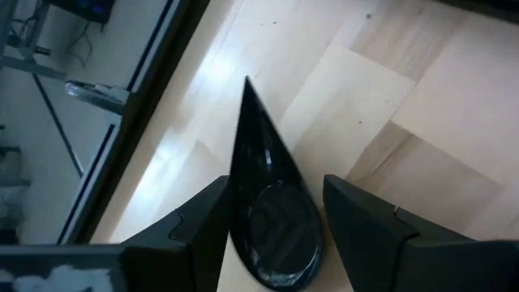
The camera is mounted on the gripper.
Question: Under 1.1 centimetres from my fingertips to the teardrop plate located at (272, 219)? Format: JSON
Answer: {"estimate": false}

